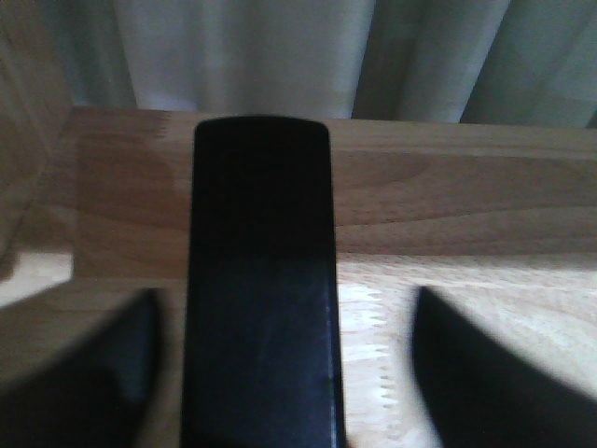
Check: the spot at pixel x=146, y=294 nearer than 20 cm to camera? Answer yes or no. yes
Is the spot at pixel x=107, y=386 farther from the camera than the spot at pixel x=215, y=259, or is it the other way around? spot at pixel x=215, y=259
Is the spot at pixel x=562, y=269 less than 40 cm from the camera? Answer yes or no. yes
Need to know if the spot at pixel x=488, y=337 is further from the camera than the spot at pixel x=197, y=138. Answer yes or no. no
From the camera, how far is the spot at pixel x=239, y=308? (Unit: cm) 10.8
